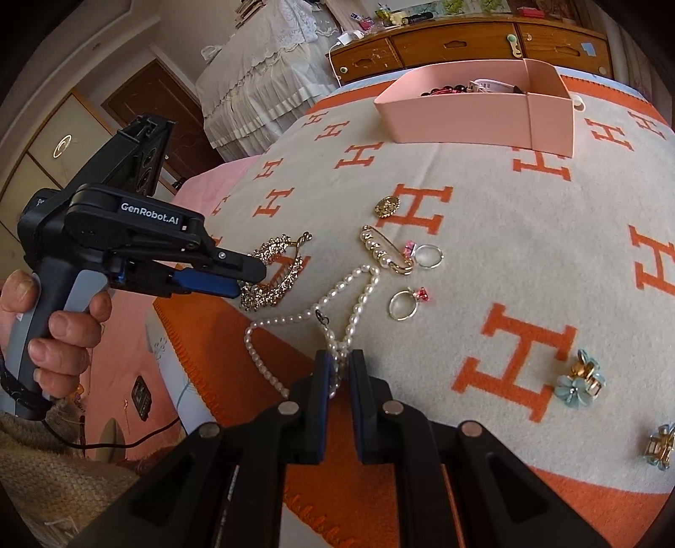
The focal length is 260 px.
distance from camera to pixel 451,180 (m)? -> Maybe 0.158 m.
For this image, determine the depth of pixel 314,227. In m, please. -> Maybe 0.206 m.
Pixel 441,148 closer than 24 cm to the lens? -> Yep.
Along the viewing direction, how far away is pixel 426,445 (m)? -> It's about 0.059 m away.
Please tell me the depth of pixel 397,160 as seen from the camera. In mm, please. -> 200 mm or so.
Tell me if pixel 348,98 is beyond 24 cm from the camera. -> Yep.
